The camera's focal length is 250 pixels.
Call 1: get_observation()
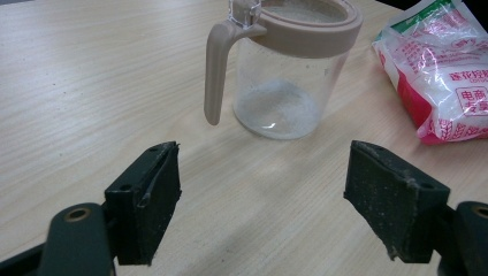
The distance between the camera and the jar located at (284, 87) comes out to 16.8 centimeters.
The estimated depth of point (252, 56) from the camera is 16.2 centimeters.
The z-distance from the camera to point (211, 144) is 19.5 centimeters.
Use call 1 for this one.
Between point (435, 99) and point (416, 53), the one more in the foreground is point (435, 99).
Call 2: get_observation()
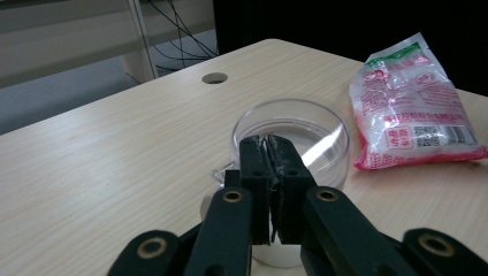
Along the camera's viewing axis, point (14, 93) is 175.7 centimeters out.
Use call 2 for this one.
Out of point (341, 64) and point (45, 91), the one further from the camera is point (45, 91).
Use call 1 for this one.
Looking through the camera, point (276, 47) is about 14.7 centimeters away.
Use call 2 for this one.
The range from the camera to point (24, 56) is 117.4 centimeters.
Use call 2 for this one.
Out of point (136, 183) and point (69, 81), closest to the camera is point (136, 183).
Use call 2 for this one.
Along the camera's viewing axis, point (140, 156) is 30.8 centimeters out.
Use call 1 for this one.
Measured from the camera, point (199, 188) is 16.6 centimeters away.
